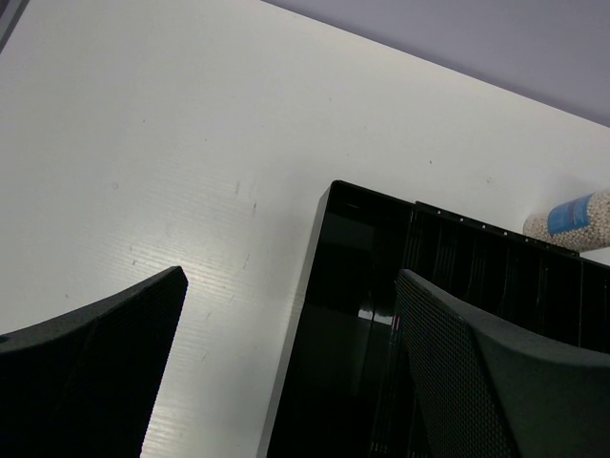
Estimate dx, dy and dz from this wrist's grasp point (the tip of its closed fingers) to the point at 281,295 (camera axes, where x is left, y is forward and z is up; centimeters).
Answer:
(1.7, 23.7, -4.8)

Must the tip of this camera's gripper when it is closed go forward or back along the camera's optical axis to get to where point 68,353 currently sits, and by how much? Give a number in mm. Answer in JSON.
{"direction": "back", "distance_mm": 70}

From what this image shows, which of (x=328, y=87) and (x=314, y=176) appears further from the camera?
(x=328, y=87)

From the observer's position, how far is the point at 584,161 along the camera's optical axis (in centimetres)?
50.6

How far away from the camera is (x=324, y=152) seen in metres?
0.432

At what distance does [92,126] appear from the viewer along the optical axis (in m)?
0.388

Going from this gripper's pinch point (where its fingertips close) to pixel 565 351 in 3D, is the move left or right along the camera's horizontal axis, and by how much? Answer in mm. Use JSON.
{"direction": "right", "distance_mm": 56}

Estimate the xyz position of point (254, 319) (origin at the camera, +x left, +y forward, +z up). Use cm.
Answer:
(4.9, 37.5, -8.8)

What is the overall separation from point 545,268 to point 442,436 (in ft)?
1.320

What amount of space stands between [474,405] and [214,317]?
0.317 m

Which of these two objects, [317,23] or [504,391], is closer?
[504,391]

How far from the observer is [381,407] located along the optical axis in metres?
0.366

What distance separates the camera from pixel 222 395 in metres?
0.353

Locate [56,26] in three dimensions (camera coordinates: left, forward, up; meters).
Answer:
(0.272, 0.407, 0.226)

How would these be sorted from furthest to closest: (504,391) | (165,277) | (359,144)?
1. (359,144)
2. (165,277)
3. (504,391)

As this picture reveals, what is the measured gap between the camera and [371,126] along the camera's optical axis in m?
0.452

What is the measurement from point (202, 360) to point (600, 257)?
505 mm

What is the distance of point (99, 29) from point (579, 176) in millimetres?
627

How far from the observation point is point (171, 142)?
40.0cm

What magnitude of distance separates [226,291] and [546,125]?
18.83 inches

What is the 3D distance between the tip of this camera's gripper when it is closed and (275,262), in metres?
0.244

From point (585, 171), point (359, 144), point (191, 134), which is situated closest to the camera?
point (191, 134)

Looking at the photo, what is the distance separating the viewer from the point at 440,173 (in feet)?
1.498

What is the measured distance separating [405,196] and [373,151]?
0.216 feet

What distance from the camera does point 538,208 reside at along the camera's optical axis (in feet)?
1.556

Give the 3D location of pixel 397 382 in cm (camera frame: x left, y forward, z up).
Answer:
(-9.6, 37.8, -15.3)

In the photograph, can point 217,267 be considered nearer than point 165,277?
No
